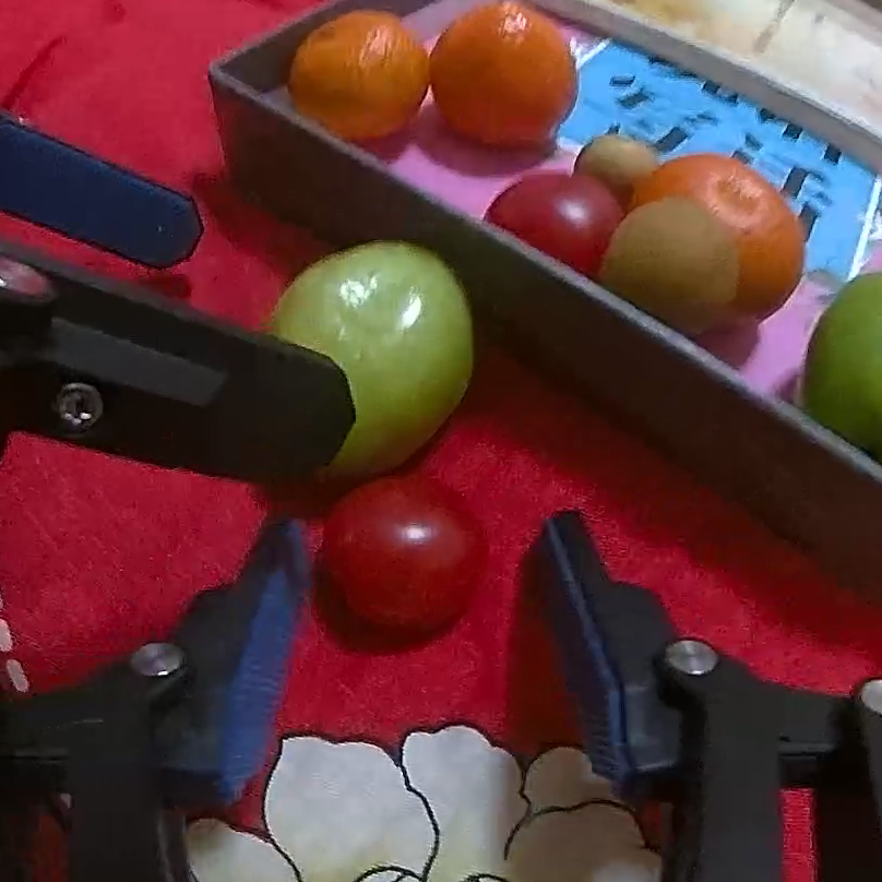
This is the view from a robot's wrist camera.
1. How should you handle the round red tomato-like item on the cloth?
I should close on it gently and evenly from both sides, since it could bruise, burst or roll away.
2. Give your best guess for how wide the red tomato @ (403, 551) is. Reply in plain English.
The physical width of the red tomato @ (403, 551) comes out to 26 mm.
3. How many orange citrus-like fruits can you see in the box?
I can see three orange citrus-like fruits in the box.
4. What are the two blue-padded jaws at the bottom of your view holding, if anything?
They aren't holding anything; they are open, with gaps on both sides of the red tomato-like item.
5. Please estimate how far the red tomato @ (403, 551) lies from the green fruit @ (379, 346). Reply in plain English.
The real-world distance between the red tomato @ (403, 551) and the green fruit @ (379, 346) is approximately 35 mm.
